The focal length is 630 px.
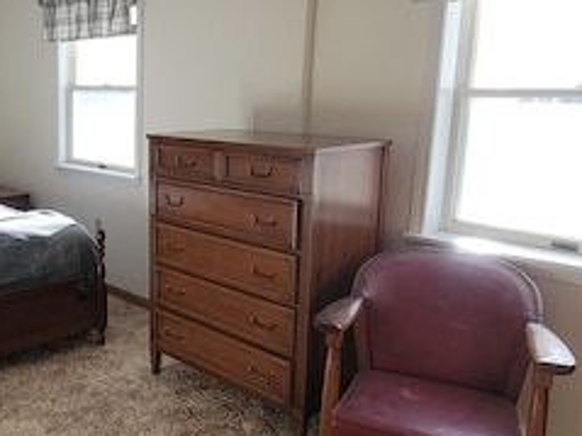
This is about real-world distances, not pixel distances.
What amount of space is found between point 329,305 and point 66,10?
2575mm

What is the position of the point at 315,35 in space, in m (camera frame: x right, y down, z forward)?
(0.08, -0.77, 2.73)

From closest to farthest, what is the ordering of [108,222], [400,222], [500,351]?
[500,351]
[400,222]
[108,222]

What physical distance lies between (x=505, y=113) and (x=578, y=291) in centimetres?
65

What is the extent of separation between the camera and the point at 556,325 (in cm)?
237

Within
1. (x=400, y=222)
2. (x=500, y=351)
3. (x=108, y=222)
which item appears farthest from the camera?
(x=108, y=222)

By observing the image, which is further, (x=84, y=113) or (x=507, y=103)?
(x=84, y=113)

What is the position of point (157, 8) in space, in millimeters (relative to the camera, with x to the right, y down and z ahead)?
(-733, -1137, 3321)

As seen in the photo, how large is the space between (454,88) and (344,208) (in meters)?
0.61

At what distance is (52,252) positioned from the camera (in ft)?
9.01

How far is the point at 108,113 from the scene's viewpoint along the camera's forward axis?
378cm

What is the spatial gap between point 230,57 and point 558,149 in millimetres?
1446

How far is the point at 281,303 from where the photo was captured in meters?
2.34

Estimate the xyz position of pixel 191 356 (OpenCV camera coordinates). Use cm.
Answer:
(-43, 58, 265)

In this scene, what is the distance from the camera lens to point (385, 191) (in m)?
2.62

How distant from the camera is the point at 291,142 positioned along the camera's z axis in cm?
235

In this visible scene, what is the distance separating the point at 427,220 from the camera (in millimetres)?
2611

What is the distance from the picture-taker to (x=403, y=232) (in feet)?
8.64

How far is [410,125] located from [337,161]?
0.41 metres

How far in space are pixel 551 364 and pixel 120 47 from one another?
9.39 ft

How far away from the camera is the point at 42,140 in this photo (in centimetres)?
410

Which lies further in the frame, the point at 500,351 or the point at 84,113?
the point at 84,113

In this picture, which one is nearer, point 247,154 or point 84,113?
point 247,154
